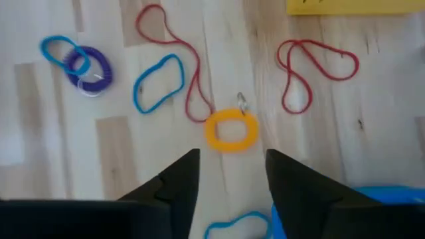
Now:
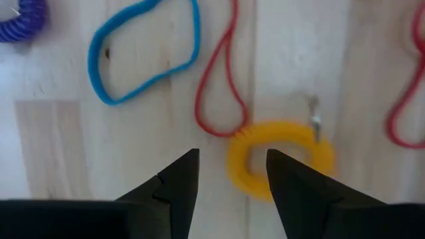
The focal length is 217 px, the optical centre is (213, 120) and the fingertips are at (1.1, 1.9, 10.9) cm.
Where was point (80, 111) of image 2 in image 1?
[128, 120]
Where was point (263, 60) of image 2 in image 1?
[215, 82]
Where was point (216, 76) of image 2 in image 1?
[194, 93]
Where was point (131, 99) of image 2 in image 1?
[153, 111]
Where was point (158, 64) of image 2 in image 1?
[165, 91]
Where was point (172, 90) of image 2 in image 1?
[174, 103]
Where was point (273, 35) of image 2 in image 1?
[217, 70]
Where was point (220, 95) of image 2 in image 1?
[197, 102]
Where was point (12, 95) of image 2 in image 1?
[93, 117]
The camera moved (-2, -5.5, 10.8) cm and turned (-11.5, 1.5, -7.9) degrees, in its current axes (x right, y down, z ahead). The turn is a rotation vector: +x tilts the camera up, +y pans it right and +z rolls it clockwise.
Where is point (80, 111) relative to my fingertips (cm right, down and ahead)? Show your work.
Same point in image 1: (128, 120)
Lens distortion: small
Corrected for the turn = (128, 120) rotated by (11.5, -1.5, 7.9) degrees = (123, 63)
Parallax in y = 63 - 111 = -48 px
Pixels from centre = 63 - 120 = -57 px
Depth = (focal length × move down - pixels from centre × move ahead) / parallax = (217 × (-5.5) - (-57) × 10.8) / (-48) = (-1193.5 - (-615.6)) / (-48) = -577.9 / (-48) = 12.0 cm
Right of the camera = (x - centre x) × depth / focal length = (80 - 213) × 12.0 / 217 = -7.4 cm
Down from the camera = (y - centre y) × depth / focal length = (111 - 120) × 12.0 / 217 = -0.5 cm
From the fingertips = (right, down, depth) - fingertips = (-7.4, -0.5, 12.0) - (1.1, 1.9, 10.9) = (-8.5, -2.4, 1.1) cm
Would closing now pinch that exact spot? no
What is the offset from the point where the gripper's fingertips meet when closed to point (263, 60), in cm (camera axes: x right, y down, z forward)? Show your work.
Same point in image 1: (215, 82)
Lens distortion: small
Corrected for the turn = (215, 82) rotated by (11.5, -1.5, 7.9) degrees = (218, 35)
Parallax in x = 218 - 263 = -45 px
Pixels from centre = 218 - 213 = 5 px
Depth = (focal length × move right - pixels from centre × move ahead) / parallax = (217 × (-2) - 5 × 10.8) / (-45) = (-434 - 54) / (-45) = -488 / (-45) = 10.8 cm
Right of the camera = (x - centre x) × depth / focal length = (263 - 213) × 10.8 / 217 = 2.5 cm
Down from the camera = (y - centre y) × depth / focal length = (60 - 120) × 10.8 / 217 = -3.0 cm
From the fingertips = (right, down, depth) - fingertips = (2.5, -3.0, 10.8) - (1.1, 1.9, 10.9) = (1.4, -4.9, -0.1) cm
Would closing now pinch that exact spot? no
